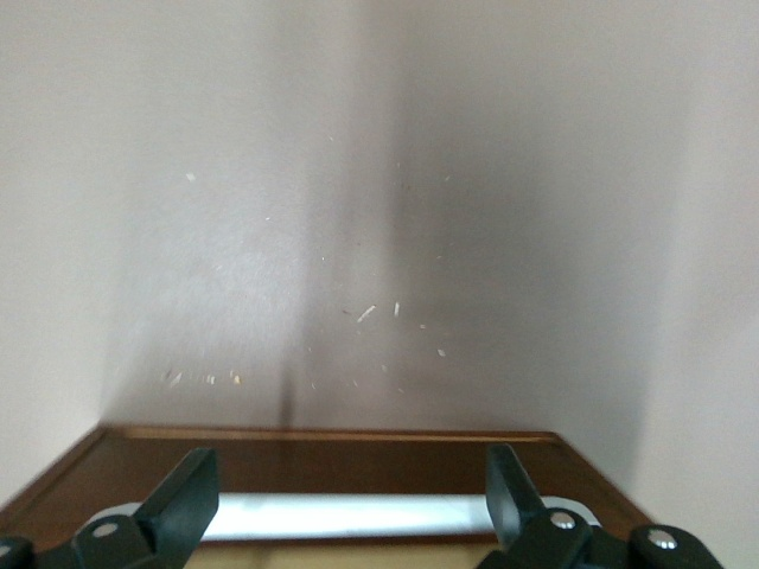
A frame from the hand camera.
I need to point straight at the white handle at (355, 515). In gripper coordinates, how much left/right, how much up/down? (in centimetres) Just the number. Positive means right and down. -0.2, 3.7
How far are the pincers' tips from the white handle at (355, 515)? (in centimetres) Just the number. 4.8
